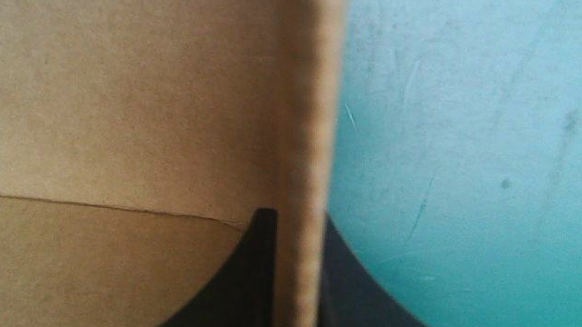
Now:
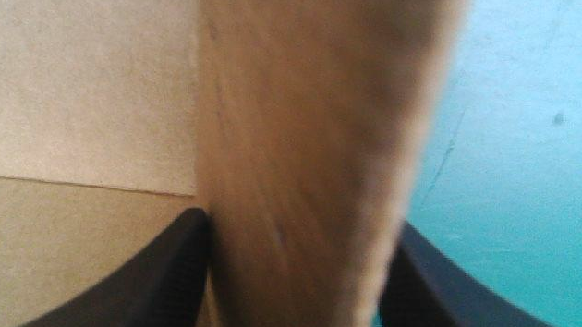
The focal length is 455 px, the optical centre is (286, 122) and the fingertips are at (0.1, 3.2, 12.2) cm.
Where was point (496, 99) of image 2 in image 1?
[458, 167]
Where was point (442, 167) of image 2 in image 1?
[417, 220]
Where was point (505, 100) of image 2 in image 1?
[464, 168]
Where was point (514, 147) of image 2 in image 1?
[472, 205]
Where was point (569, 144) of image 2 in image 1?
[514, 203]
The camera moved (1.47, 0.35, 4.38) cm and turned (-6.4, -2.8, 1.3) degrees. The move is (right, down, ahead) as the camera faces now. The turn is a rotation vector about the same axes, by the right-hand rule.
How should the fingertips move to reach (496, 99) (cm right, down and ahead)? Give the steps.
Match in image 1: (458, 167)
Lens distortion: small
With the camera's turn undone = (458, 167) rotated by (6.4, 2.8, -1.3) degrees = (484, 112)
Parallax in y = 112 - 99 = 13 px
Pixels from centre = 112 - 122 = -10 px
Depth = (focal length * move down - pixels from centre * move ahead) / parallax = (455 * 0.35 - (-10) * 4.38) / 13 = (159.25 - (-43.8)) / 13 = 203.05 / 13 = 15.6 cm
Right of the camera = (x - centre x) * depth / focal length = (496 - 286) * 15.6 / 455 = 7.2 cm
Down from the camera = (y - centre y) * depth / focal length = (99 - 122) * 15.6 / 455 = -0.8 cm
Offset = (right, down, depth) - fingertips = (7.2, -0.8, 15.6) - (0.1, 3.2, 12.2) = (7.1, -4.0, 3.4) cm
Would the fingertips close on that exact spot? no
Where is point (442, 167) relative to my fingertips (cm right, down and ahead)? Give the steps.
Match in image 1: (417, 220)
Lens distortion: small
With the camera's turn undone = (417, 220) rotated by (6.4, 2.8, -1.3) degrees = (441, 166)
Parallax in x = 441 - 442 = -1 px, too small to triangulate
Estimated depth ~ 16.8 cm
Right of the camera = (x - centre x) * depth / focal length = (442 - 286) * 16.8 / 455 = 5.8 cm
Down from the camera = (y - centre y) * depth / focal length = (167 - 122) * 16.8 / 455 = 1.7 cm
Offset = (right, down, depth) - fingertips = (5.8, 1.7, 16.8) - (0.1, 3.2, 12.2) = (5.7, -1.5, 4.6) cm
Would the fingertips close on that exact spot? no
